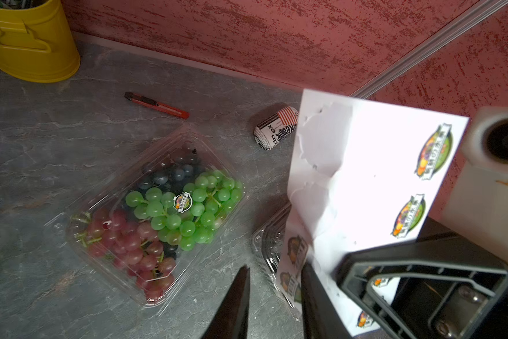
Query: Which half of the photo would a careless crop have to discard to lose the mixed grapes at pixel (x=156, y=213), left or right?
Result: left
Query: Would the mixed grapes at pixel (x=156, y=213) mostly fit inside a crop of the image's right half?
Result: no
